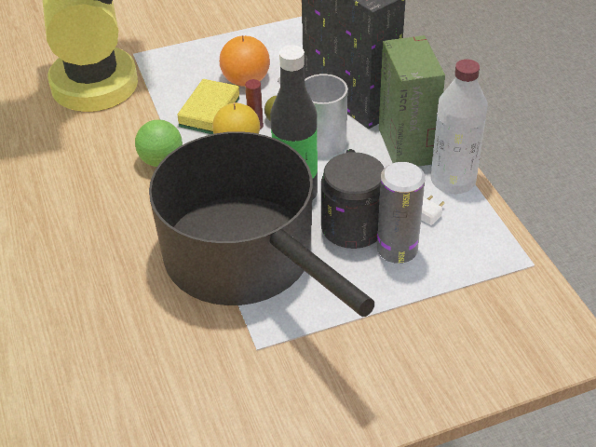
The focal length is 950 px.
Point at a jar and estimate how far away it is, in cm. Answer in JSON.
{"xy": [351, 199], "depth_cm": 117.5}
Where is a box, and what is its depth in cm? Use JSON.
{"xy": [410, 99], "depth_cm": 125.9}
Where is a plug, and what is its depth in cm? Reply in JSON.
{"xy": [431, 210], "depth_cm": 125.9}
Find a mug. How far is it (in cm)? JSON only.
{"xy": [329, 112], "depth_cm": 131.1}
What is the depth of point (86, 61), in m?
1.40
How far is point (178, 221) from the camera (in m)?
1.28
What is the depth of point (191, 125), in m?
1.41
